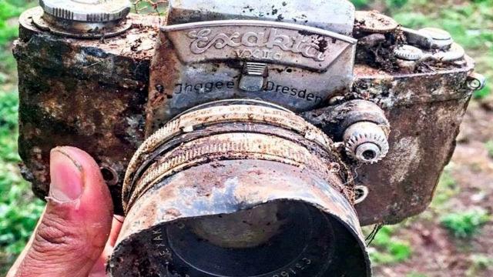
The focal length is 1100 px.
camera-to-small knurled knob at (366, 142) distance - 13.2 inches.
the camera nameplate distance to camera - 13.0 inches.
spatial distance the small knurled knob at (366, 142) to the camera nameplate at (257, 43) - 1.8 inches.
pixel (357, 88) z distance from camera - 13.8 inches.
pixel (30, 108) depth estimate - 14.2 inches.
